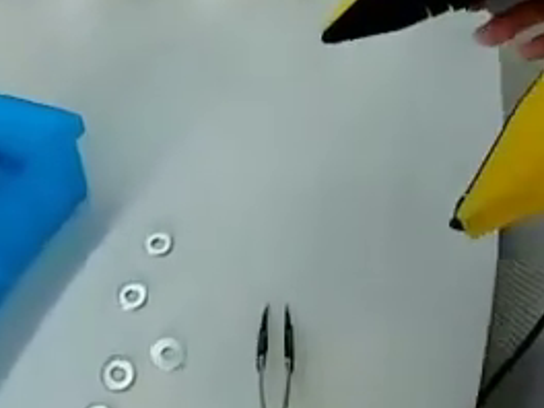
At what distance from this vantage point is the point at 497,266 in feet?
0.810

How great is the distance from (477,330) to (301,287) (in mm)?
101

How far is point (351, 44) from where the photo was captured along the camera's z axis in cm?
41.3

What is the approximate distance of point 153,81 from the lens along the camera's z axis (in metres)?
0.339

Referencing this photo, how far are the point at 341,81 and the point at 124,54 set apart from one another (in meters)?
0.195

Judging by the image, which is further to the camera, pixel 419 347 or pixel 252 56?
pixel 252 56

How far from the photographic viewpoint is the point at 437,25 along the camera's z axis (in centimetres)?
49.0

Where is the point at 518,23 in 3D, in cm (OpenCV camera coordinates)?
(10.5, -8.2, 15.7)

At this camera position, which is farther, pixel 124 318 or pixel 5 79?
pixel 5 79

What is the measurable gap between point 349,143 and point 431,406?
18.6 centimetres

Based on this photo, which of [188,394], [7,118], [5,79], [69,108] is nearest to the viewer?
[188,394]

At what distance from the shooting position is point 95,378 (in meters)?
0.179

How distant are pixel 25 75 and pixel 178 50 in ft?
0.474

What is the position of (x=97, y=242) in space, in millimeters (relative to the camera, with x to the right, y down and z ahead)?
(-97, 19, 230)

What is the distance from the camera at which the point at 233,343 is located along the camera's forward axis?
198mm

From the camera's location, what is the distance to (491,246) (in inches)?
10.03

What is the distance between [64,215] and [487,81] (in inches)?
16.14

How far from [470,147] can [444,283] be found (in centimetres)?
14.2

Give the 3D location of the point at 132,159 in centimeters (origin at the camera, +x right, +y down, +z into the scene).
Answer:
(-9.1, -3.1, 27.5)

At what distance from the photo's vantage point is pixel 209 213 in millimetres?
250

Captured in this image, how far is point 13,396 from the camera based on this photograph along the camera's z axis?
0.543ft

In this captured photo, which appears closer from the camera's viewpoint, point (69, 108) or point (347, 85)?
point (69, 108)

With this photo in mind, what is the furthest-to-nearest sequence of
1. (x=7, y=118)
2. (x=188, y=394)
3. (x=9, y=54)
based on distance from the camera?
(x=9, y=54)
(x=7, y=118)
(x=188, y=394)
